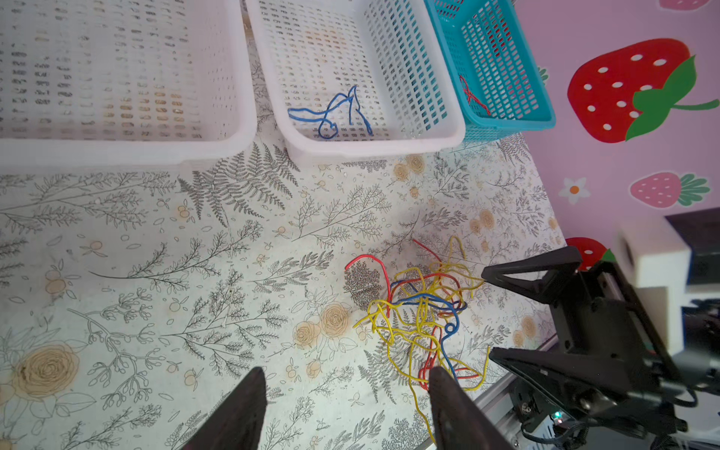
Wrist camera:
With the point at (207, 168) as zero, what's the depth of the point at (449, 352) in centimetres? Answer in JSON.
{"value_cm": 8.6}
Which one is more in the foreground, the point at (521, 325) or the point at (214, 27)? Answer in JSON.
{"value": "point at (214, 27)"}
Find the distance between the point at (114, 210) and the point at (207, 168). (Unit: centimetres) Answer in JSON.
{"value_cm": 9.6}
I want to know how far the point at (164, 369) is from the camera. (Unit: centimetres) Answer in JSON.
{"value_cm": 24.3}
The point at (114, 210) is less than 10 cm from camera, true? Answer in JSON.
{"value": false}
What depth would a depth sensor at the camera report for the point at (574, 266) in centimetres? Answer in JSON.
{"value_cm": 22.8}
